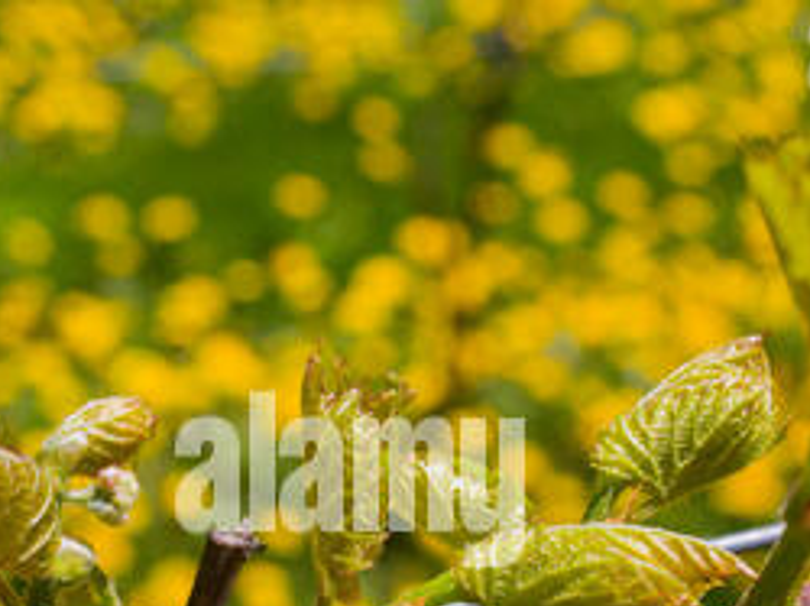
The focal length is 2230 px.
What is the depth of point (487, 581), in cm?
30.7
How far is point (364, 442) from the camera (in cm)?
31.3
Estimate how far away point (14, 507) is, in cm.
32.1
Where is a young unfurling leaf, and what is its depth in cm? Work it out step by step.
Pixel: (594, 591)
Opposite edges: (461, 588), (753, 575)
Span in pixels = √((753 - 461)² + (588 - 575)²) = 292 px
Real span ≈ 4.0 cm
Distance = focal length · real span / span in pixels = 2230 · 4.0 / 292 = 30.5 cm
